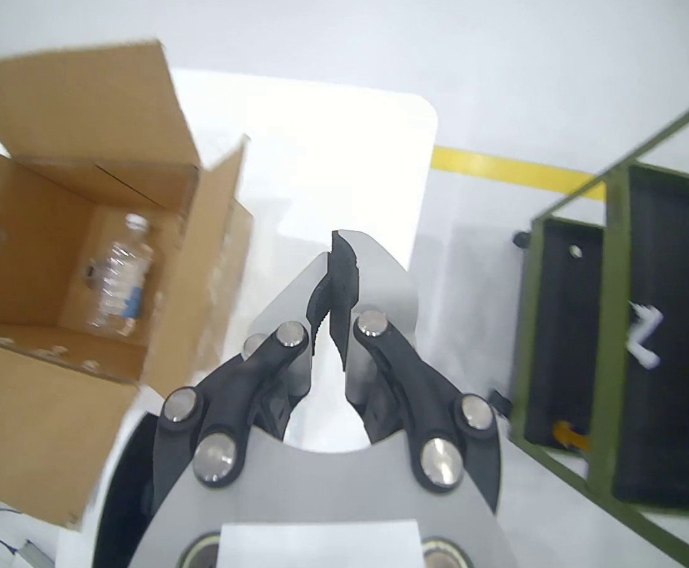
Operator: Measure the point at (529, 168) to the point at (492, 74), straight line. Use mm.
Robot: approx. 454 millimetres
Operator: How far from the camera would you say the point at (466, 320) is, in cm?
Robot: approx. 104.3 centimetres
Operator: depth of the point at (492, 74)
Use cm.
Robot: approx. 116.9 centimetres
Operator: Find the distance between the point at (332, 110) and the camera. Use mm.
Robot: approx. 484 millimetres
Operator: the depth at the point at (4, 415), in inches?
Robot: approx. 10.7 inches
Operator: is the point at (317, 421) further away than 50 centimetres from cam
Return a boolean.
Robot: false
